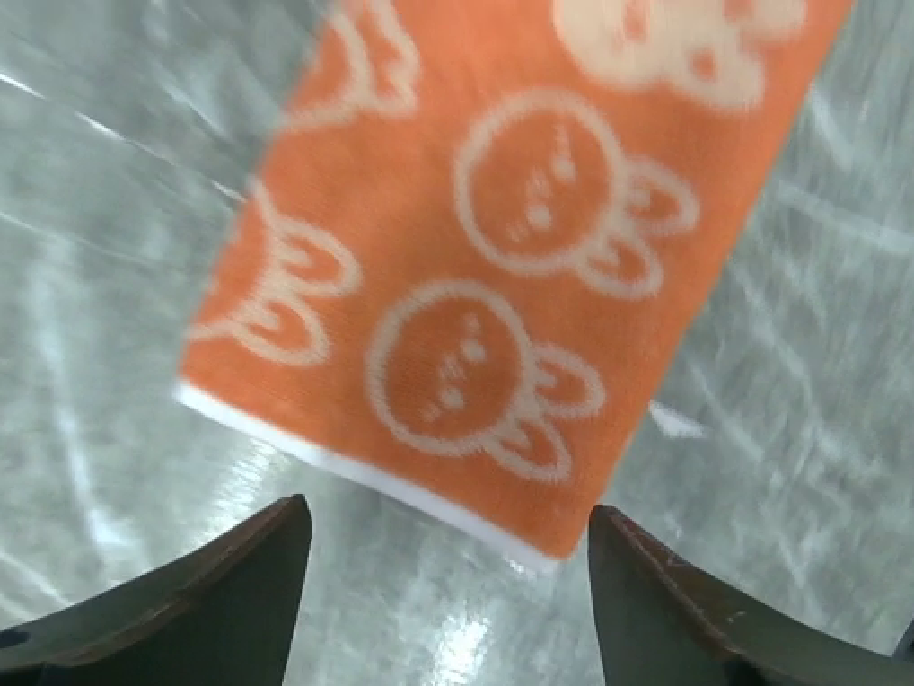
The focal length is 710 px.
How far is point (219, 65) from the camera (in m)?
0.202
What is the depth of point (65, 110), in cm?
20.1
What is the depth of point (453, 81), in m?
0.201
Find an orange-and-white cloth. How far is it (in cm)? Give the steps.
Position in the image: (503, 193)
Edge pixels: (292, 95), (706, 292)
Size in pixels = sqrt((706 - 292)**2 + (292 - 95)**2) = 458 px
Real size ~ 13.8 cm
Depth = focal length * real size / size in pixels = 710 * 13.8 / 458 = 21.4 cm
